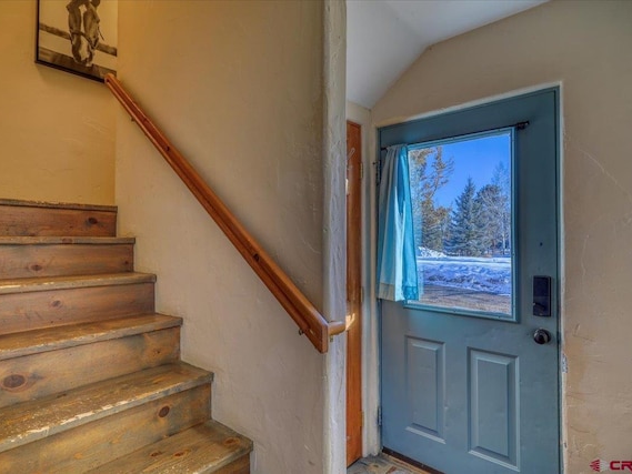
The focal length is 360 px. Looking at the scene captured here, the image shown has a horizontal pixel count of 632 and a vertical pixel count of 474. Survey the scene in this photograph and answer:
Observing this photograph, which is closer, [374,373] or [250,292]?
[250,292]

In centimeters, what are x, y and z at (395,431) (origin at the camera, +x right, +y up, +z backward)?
(47, -115, -213)

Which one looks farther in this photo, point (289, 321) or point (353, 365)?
point (353, 365)

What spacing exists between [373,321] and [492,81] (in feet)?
4.73

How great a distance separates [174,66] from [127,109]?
1.08 feet

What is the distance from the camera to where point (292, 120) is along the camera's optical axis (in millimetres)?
1089

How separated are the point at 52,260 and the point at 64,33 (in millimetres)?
1579

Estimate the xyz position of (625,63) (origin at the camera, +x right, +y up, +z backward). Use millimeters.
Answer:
(1234, 691, -1467)

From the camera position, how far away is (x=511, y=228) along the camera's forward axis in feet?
5.74

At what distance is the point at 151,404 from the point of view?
113 cm

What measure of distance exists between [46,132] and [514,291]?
2.75m

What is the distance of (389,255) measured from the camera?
206 centimetres

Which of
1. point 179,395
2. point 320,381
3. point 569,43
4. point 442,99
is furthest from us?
point 442,99

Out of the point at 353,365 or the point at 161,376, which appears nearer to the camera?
the point at 161,376

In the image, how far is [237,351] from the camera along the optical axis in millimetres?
1245

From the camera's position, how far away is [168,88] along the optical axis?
1.52m

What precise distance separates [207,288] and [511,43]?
5.85 ft

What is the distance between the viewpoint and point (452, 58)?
6.22 ft

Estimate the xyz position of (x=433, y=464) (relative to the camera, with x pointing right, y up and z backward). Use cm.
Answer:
(65, -125, -199)

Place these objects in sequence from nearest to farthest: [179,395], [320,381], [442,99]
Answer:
[320,381]
[179,395]
[442,99]

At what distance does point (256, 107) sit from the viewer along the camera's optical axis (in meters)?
1.19

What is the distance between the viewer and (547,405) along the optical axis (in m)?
1.66

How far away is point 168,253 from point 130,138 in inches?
26.0
